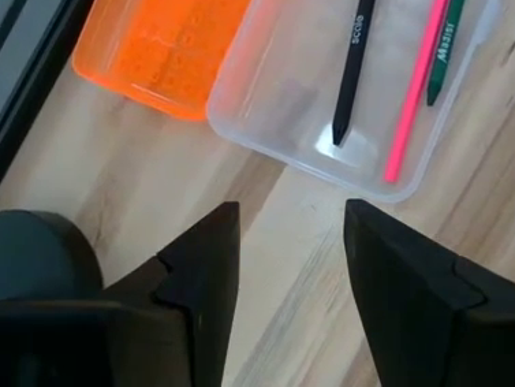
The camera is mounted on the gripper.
In standard pixel coordinates, does the black pen at 359,32 have a smaller x-coordinate than the green pen at 450,32?
=> Yes
If x runs from the photo's left edge rightward, is the black pen at 359,32's x minus the green pen at 450,32's x positive?
=> No
